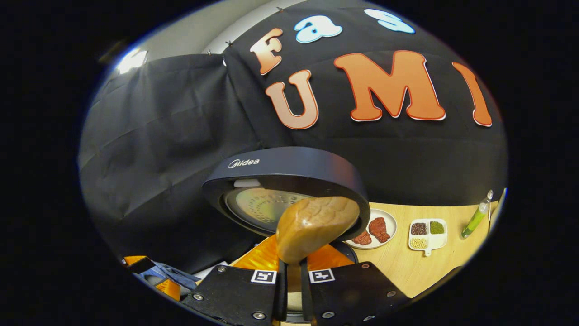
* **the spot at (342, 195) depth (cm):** 10.4
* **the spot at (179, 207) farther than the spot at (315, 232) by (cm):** 53.9
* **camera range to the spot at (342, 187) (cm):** 9.8
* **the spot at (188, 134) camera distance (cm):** 65.3
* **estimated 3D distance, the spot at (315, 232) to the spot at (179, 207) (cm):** 86.4
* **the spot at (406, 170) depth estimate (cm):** 43.9
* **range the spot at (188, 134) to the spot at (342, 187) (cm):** 85.5
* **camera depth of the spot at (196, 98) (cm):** 65.9
